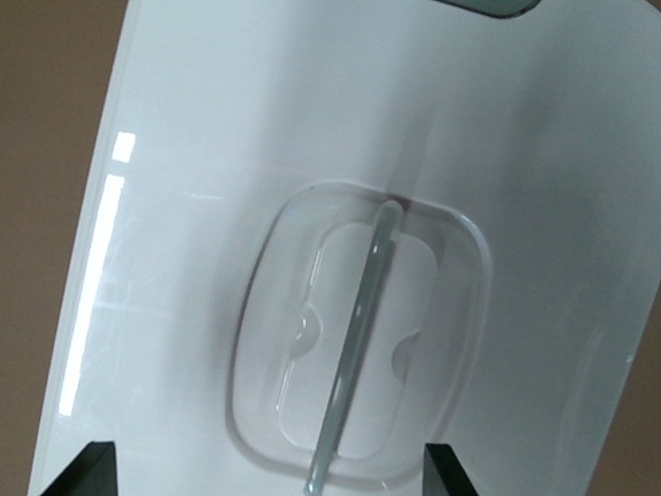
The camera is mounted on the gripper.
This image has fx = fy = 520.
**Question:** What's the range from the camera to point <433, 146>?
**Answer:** 7.8 inches

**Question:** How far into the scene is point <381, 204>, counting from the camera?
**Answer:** 7.9 inches

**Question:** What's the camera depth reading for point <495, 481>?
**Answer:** 8.7 inches

